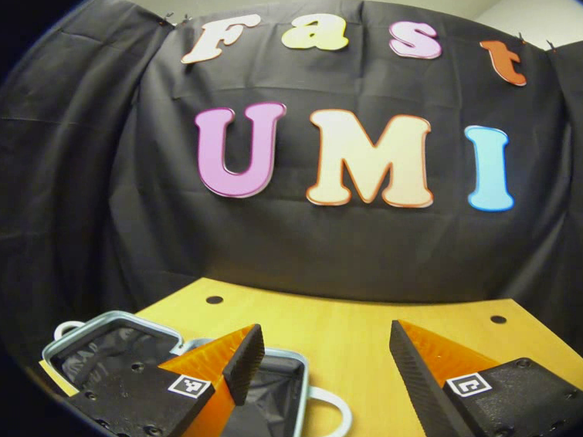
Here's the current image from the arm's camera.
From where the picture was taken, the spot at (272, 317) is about 60.4cm away.
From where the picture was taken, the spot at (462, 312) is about 54.1cm away.
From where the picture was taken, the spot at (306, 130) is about 64.5cm away.
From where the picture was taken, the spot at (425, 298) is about 63.9cm away.
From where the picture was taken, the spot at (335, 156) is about 63.2cm away.
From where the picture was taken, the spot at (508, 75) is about 46.1cm away.
